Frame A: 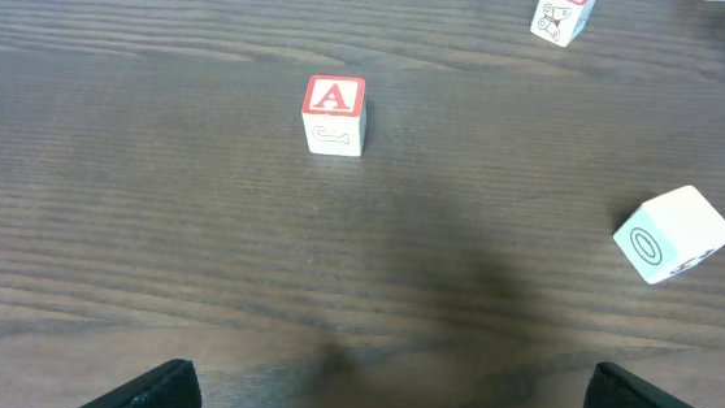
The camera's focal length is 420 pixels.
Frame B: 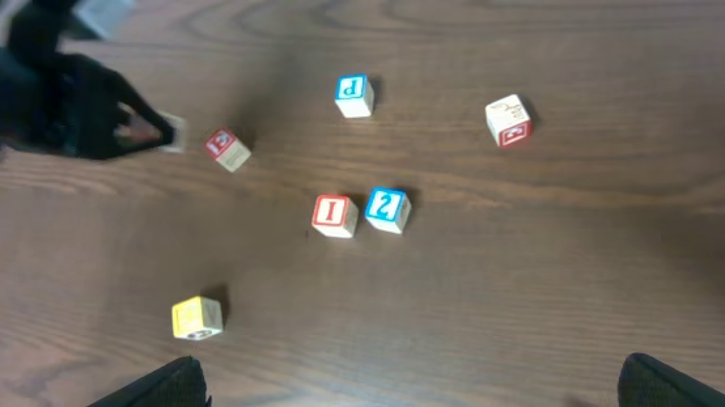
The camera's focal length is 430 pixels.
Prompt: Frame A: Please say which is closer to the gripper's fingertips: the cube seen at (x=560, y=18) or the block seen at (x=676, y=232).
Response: the block

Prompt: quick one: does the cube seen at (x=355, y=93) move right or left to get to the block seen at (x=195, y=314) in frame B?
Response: left

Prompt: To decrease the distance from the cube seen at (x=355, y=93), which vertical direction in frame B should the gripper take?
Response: up

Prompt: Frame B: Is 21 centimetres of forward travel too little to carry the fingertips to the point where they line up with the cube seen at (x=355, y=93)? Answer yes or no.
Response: yes

